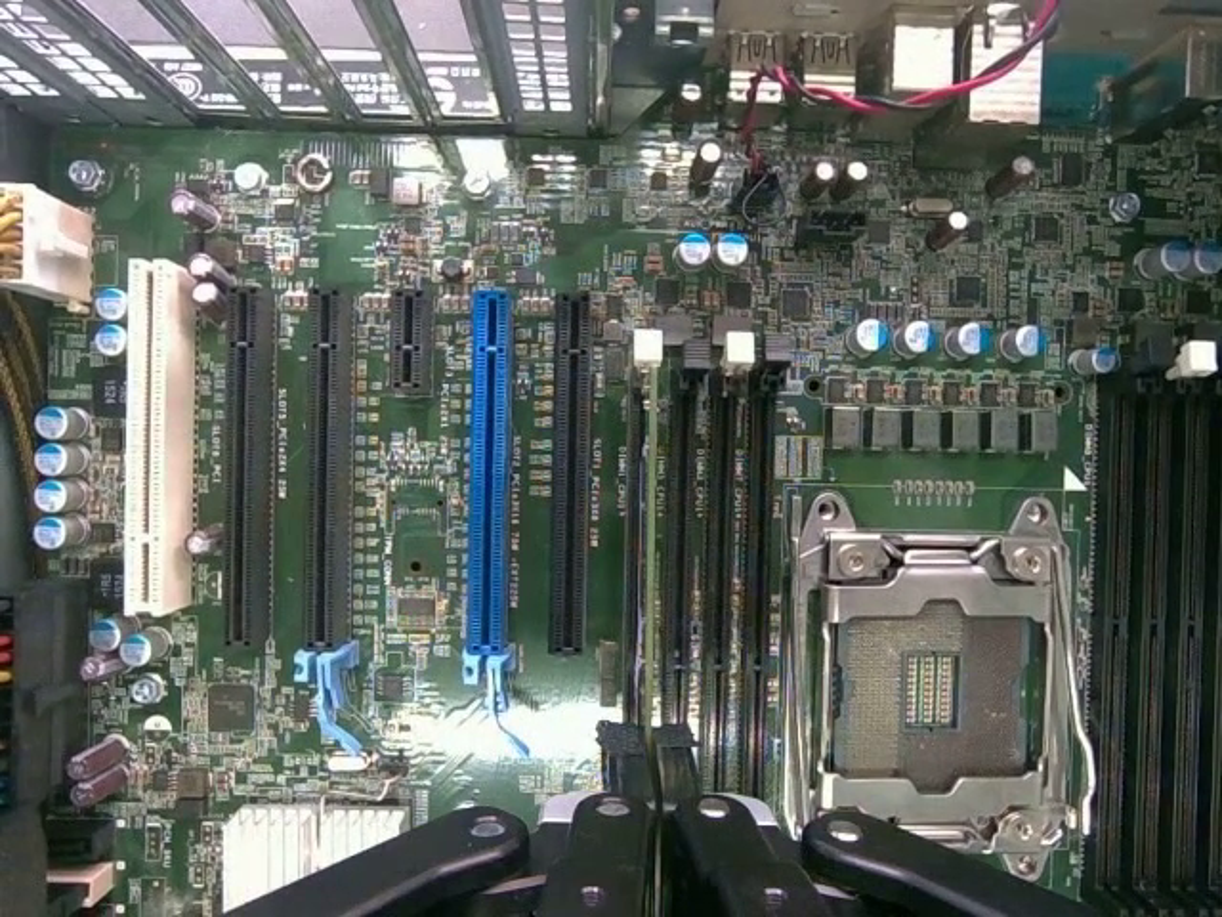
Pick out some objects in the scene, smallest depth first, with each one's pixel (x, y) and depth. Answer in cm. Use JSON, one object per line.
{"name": "white power connector", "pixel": [48, 253], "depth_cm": 17.7}
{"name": "white expansion slot", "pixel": [159, 490], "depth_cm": 18.2}
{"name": "black expansion slot", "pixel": [688, 384], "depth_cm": 18.6}
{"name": "green computer motherboard", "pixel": [695, 386], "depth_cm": 18.8}
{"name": "black expansion slot", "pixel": [766, 381], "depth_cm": 18.9}
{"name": "silver heatsink", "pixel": [266, 847], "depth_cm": 18.9}
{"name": "black expansion slot", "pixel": [411, 356], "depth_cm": 19.0}
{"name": "blue expansion slot", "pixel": [491, 405], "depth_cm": 19.0}
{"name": "black expansion slot", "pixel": [249, 461], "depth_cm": 19.0}
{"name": "black expansion slot", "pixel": [327, 572], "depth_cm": 19.3}
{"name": "black expansion slot", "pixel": [726, 396], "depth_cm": 19.5}
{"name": "black memory slot", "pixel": [573, 400], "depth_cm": 19.5}
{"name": "black memory slot", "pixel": [632, 616], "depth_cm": 19.8}
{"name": "black memory slot", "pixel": [1156, 843], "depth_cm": 20.1}

